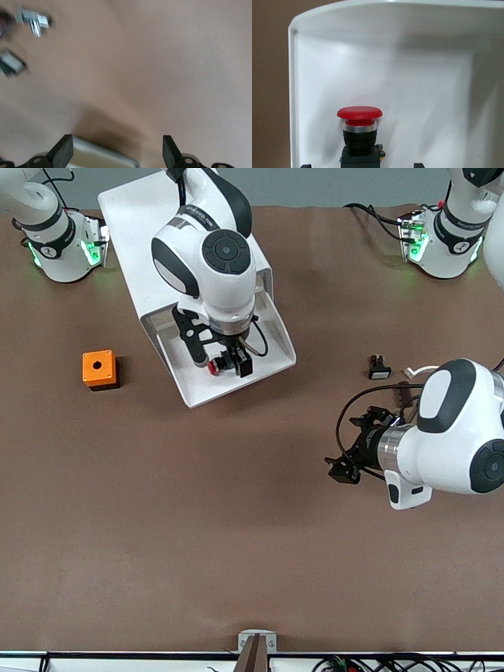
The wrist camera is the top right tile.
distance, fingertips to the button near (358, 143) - 35 mm
